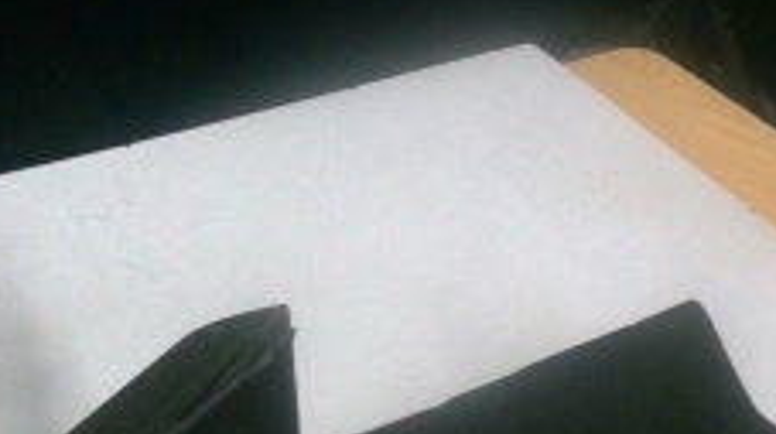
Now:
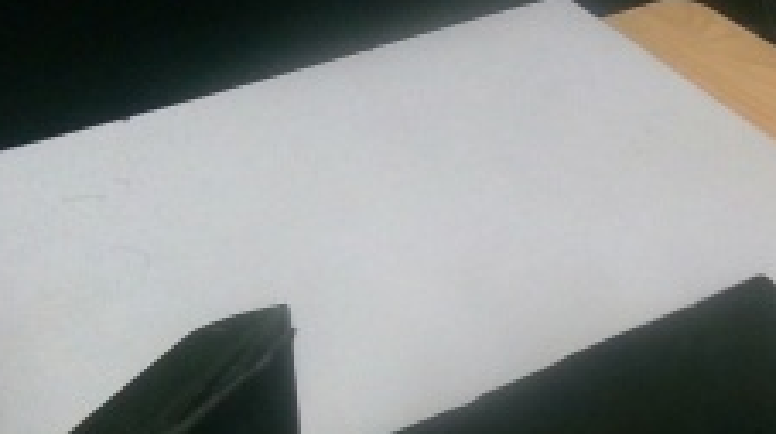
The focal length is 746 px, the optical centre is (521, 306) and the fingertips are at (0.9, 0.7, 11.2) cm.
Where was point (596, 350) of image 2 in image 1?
[550, 361]
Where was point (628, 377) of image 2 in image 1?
[577, 386]
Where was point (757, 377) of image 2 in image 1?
[687, 388]
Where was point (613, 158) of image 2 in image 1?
[571, 194]
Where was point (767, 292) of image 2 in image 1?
[697, 315]
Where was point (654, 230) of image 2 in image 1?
[604, 259]
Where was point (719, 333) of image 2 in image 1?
[656, 349]
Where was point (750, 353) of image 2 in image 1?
[682, 367]
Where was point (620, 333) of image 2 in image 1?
[571, 347]
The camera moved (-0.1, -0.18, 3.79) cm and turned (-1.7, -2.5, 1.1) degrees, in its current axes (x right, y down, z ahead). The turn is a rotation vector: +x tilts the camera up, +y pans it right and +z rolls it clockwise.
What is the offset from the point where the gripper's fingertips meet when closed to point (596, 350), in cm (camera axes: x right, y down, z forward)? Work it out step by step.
Same point in image 1: (550, 361)
Lens distortion: small
With the camera's turn undone = (550, 361) rotated by (1.7, 2.5, -1.1) degrees = (583, 338)
Shift in x = 583 - 596 = -13 px
Pixels from centre = 583 - 521 = 62 px
Depth = (focal length * move right - pixels from centre * move ahead) / shift = (746 * (-0.1) - 62 * 3.79) / (-13) = (-74.6 - 234.98) / (-13) = -309.58 / (-13) = 23.8 cm
Right of the camera = (x - centre x) * depth / focal length = (596 - 521) * 23.8 / 746 = 2.4 cm
Down from the camera = (y - centre y) * depth / focal length = (350 - 306) * 23.8 / 746 = 1.4 cm
Offset = (right, down, depth) - fingertips = (2.4, 1.4, 23.8) - (0.9, 0.7, 11.2) = (1.5, 0.7, 12.6) cm
Would closing now pinch that exact spot? no
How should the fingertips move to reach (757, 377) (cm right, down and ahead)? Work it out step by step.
Same point in image 1: (687, 388)
Lens distortion: small
With the camera's turn undone = (687, 388) rotated by (1.7, 2.5, -1.1) degrees = (722, 363)
Shift in x = 722 - 757 = -35 px
Pixels from centre = 722 - 521 = 201 px
Depth = (focal length * move right - pixels from centre * move ahead) / shift = (746 * (-0.1) - 201 * 3.79) / (-35) = (-74.6 - 761.79) / (-35) = -836.39 / (-35) = 23.9 cm
Right of the camera = (x - centre x) * depth / focal length = (757 - 521) * 23.9 / 746 = 7.6 cm
Down from the camera = (y - centre y) * depth / focal length = (377 - 306) * 23.9 / 746 = 2.3 cm
Offset = (right, down, depth) - fingertips = (7.6, 2.3, 23.9) - (0.9, 0.7, 11.2) = (6.7, 1.6, 12.7) cm
Would closing now pinch that exact spot? no
